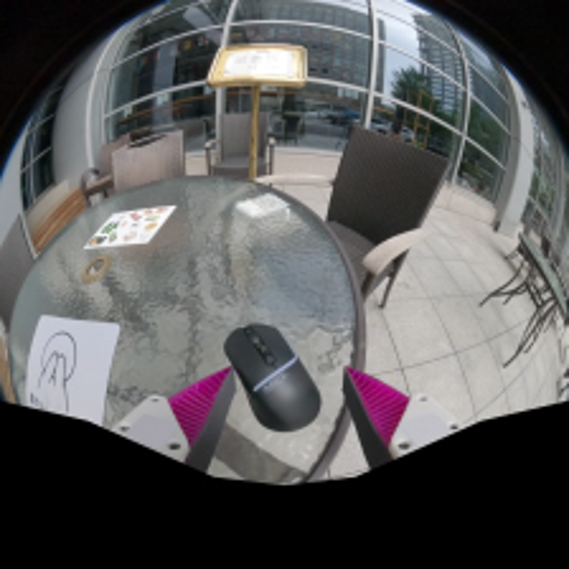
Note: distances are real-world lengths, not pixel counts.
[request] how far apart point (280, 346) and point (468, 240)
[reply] about 10.7 ft
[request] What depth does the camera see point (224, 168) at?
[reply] about 5.9 ft
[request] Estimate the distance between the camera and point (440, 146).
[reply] about 7.4 ft
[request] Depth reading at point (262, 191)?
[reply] about 1.7 ft
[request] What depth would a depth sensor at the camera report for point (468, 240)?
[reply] about 7.1 ft
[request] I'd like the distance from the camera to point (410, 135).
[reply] about 7.4 ft
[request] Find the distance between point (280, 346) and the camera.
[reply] about 0.7 ft
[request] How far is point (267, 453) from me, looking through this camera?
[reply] about 0.5 ft
